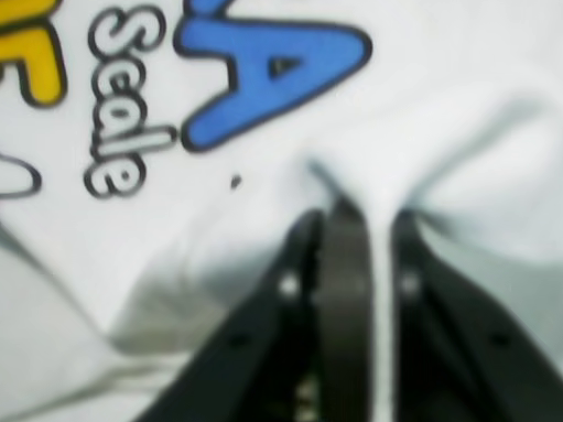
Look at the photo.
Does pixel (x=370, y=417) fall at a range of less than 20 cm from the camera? yes
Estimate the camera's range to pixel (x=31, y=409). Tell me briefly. Looks like 23.6 cm.
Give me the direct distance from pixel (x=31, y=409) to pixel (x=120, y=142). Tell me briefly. approx 10.7 cm
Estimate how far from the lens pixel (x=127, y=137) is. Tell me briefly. Looks like 25.3 cm.
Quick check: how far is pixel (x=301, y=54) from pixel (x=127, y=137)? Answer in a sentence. I'd say 7.5 cm.
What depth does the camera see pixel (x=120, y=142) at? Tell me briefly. Roughly 25.3 cm from the viewpoint.
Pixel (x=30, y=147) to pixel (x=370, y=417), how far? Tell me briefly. Estimated: 21.3 cm.
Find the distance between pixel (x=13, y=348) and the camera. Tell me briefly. Depth: 24.7 cm.
